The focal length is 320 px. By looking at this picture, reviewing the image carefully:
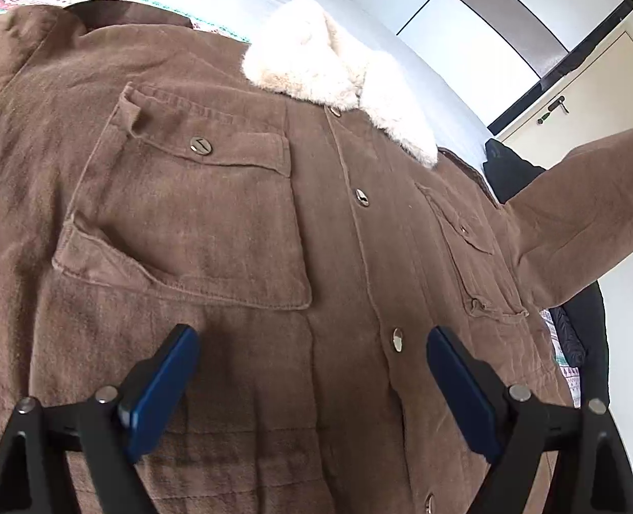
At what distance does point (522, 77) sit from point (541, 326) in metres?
1.998

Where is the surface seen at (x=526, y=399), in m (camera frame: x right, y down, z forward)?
(0.057, 0.039, 0.064)

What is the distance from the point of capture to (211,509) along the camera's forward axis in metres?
0.086

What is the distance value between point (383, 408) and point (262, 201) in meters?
0.133

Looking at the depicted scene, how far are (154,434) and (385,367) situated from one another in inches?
5.33

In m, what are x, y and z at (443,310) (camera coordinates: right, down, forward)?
(0.096, 0.041, 0.223)

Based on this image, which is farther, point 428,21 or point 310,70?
point 428,21

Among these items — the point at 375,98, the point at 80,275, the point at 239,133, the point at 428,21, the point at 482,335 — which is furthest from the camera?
the point at 428,21

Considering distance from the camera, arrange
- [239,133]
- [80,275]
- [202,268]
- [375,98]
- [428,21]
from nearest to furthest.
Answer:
[80,275]
[202,268]
[239,133]
[375,98]
[428,21]

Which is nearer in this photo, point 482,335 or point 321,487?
point 321,487

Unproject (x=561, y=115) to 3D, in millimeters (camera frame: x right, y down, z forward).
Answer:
(2069, -1161, 1834)

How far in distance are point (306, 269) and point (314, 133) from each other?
121 mm

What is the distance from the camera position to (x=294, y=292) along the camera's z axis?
0.158 metres

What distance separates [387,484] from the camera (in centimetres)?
13.1

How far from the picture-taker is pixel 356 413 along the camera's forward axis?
5.75 inches

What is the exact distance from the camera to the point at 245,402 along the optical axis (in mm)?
120

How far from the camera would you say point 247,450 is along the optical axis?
4.24 inches

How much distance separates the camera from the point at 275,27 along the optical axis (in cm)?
26.5

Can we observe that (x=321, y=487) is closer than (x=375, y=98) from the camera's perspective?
Yes

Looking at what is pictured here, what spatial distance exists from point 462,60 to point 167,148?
2.216m

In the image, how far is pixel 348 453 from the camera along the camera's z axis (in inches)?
5.14

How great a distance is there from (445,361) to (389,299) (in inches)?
4.04

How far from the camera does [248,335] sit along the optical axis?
138mm
